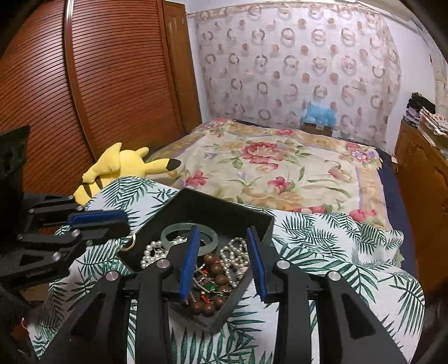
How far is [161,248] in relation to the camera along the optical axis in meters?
0.190

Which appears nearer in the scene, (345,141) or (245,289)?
(245,289)

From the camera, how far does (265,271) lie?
75mm

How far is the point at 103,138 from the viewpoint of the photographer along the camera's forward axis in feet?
2.505

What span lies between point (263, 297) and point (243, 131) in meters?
1.267

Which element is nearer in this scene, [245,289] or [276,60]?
[245,289]

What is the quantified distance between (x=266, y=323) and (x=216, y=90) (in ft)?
7.437

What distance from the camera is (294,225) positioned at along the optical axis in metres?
0.394

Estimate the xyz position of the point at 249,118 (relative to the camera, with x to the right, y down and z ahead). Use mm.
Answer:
(330, -853, 1965)

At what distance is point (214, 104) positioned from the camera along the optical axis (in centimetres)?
208.0

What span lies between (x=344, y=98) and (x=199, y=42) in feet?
5.914

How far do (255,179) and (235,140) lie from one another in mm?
479

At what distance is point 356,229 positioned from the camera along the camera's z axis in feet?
1.264

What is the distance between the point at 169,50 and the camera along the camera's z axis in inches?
36.05

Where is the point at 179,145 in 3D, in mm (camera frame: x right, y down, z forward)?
(-282, -279, 1060)

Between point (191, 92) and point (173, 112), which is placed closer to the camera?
point (173, 112)

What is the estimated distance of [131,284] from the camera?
0.066 m

